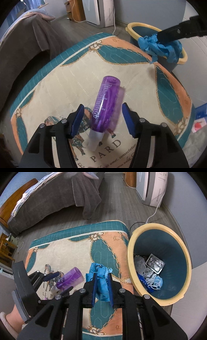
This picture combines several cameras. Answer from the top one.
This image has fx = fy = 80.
[request] in the picture how much farther away the surface at 47,60 is than the surface at 67,70
[reply] 38.9 centimetres
[request] Of the purple bottle near 106,105 and the surface at 108,55, which sits deeper in the scene?
[reply] The surface at 108,55
[request] Length of the straight line joining the purple bottle near 106,105 and the surface at 132,106?
[reply] 5.4 centimetres
